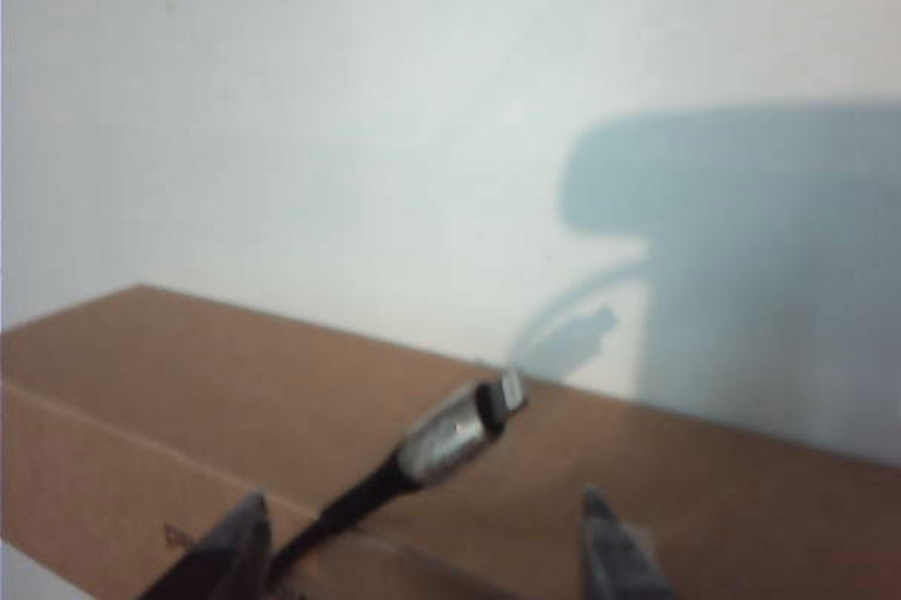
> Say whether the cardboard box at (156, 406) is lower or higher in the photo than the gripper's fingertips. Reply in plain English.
In the photo, the cardboard box at (156, 406) appears higher than the gripper's fingertips.
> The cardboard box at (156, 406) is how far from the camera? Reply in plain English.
Approximately 0.169m.
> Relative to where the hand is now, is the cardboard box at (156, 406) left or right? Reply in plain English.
The cardboard box at (156, 406)? left.
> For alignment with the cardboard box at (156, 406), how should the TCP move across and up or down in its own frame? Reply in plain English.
The gripper should go 0.074m left and 0.038m down.
